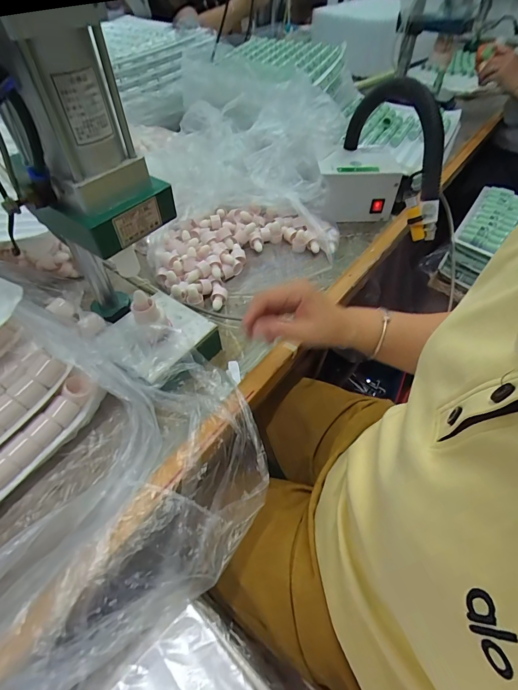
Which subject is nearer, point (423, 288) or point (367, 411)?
point (367, 411)

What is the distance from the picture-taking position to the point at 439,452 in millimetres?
217

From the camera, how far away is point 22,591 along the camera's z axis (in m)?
0.33

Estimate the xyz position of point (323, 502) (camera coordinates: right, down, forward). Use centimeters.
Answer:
(7.8, 18.9, 42.4)

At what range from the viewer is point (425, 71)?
1.37m

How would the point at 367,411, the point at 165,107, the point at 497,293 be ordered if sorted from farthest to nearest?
the point at 165,107, the point at 367,411, the point at 497,293

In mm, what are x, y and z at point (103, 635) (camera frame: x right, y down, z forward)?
(-136, 254, 310)

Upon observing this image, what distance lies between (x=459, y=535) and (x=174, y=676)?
0.28 meters

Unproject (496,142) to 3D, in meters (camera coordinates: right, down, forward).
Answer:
(0.716, -0.613, 1.068)

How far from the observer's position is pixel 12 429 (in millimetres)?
376

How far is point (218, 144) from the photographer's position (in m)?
0.68

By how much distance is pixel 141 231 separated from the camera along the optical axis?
334 mm

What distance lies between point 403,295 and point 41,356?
918 mm

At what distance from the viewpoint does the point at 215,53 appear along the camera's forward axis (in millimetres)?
976

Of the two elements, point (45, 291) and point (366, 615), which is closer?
point (366, 615)

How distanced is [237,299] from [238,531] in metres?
0.35

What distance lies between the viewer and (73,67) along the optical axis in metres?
0.24

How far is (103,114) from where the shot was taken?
273mm

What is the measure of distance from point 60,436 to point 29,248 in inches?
12.41

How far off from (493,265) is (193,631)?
406 millimetres

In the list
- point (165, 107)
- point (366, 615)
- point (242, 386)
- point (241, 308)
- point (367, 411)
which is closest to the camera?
point (366, 615)

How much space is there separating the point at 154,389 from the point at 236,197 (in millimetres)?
423

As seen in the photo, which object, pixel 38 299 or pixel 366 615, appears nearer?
pixel 366 615
